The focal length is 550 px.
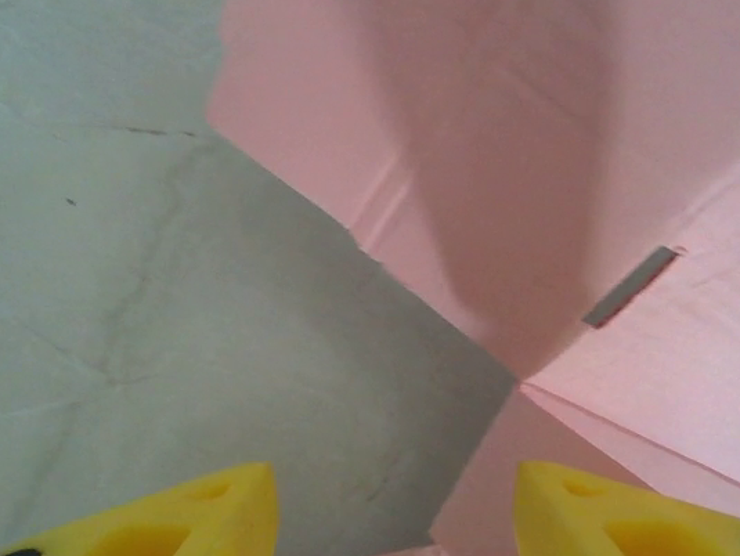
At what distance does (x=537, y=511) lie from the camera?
8.0 centimetres

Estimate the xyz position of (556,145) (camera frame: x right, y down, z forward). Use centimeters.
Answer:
(3.0, -2.1, 8.7)

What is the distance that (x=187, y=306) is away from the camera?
143mm

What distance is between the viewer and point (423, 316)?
0.513ft

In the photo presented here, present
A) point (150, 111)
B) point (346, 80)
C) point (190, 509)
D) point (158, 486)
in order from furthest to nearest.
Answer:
point (150, 111) > point (158, 486) > point (346, 80) > point (190, 509)

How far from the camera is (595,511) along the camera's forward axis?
0.229 feet

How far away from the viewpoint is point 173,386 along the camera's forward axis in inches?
5.37

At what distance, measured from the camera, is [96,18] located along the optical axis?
0.521 ft

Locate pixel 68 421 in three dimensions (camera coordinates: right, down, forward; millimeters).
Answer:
(-71, 34, 129)

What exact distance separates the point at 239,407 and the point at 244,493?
0.063 m

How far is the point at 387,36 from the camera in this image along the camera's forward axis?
9.1 centimetres

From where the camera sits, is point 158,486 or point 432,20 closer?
point 432,20

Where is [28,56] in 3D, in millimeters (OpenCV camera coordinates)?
(-93, -61, 151)

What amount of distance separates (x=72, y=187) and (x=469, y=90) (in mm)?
109

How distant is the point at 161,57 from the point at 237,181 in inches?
1.74

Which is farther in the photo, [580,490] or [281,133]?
[281,133]

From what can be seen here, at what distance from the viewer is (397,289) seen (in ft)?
0.514

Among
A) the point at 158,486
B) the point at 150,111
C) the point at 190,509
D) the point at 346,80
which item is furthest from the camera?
the point at 150,111

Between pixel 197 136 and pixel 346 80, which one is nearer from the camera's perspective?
pixel 346 80

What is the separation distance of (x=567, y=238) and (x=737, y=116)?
0.030 metres

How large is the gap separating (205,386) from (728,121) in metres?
0.123

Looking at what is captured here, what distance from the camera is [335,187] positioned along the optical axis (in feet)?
0.345
